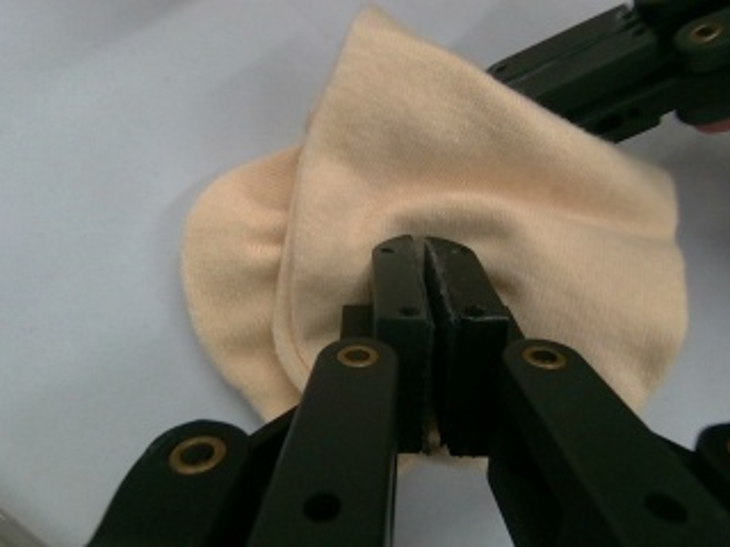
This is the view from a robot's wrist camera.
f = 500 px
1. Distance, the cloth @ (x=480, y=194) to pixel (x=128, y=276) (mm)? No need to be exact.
around 73mm
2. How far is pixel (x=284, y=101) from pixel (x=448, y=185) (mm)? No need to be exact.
around 64mm
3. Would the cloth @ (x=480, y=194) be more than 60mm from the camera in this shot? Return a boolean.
true
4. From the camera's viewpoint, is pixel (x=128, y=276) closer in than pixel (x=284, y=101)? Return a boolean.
true
